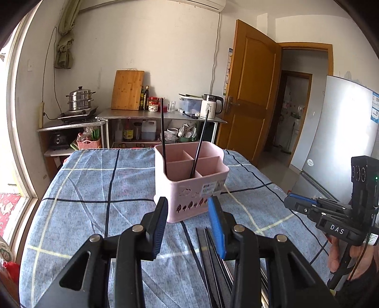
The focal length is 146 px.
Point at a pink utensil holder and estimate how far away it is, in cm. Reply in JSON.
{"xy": [189, 182], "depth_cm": 26.2}
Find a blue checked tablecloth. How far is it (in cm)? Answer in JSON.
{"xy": [94, 189], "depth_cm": 32.7}
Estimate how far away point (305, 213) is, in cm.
14.2
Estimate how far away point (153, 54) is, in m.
1.216
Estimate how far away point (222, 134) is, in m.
1.556
